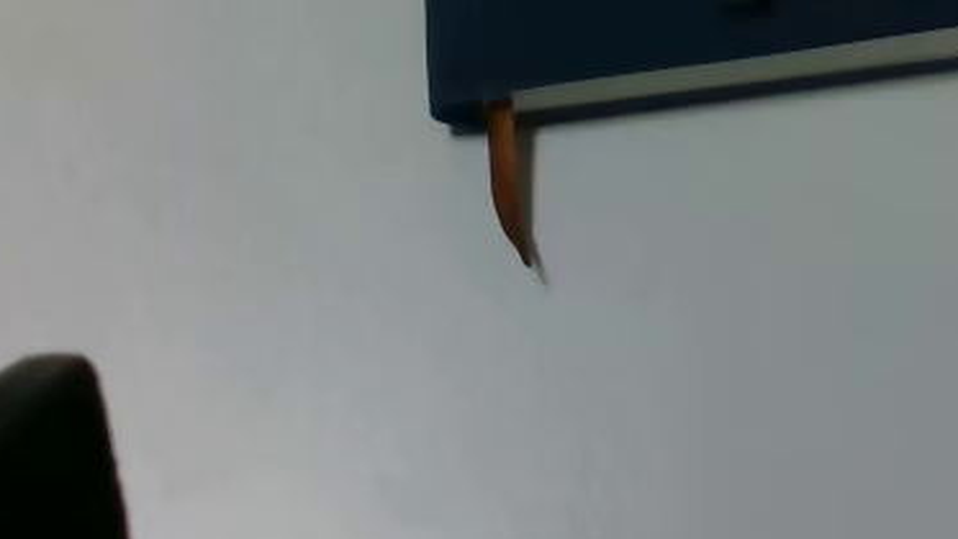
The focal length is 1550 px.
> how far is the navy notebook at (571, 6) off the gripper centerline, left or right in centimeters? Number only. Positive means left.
+3.6
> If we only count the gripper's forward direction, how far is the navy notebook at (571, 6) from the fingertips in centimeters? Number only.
27.5
